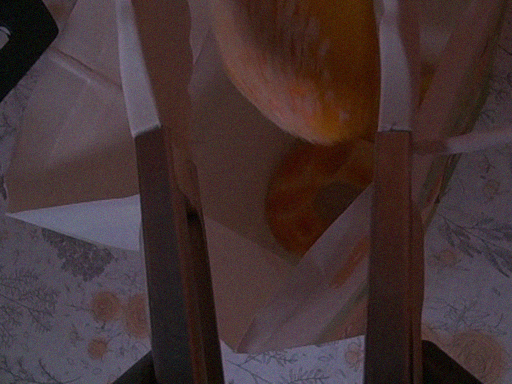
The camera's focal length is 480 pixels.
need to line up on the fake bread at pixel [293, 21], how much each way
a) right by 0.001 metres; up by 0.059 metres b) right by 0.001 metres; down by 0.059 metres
a) right by 0.001 metres; up by 0.059 metres

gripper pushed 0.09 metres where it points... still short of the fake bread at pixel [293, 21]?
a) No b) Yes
a) No

